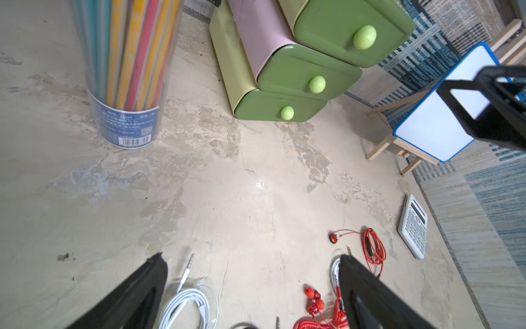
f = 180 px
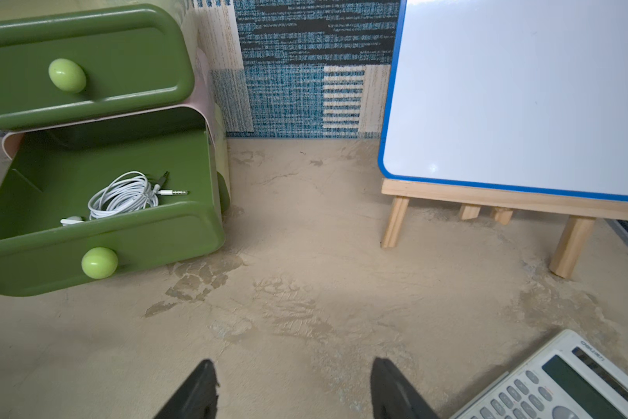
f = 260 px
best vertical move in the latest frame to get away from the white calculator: up
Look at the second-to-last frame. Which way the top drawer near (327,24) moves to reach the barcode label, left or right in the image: left.
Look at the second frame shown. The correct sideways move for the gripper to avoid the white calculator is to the left.
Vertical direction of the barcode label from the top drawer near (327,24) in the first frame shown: down
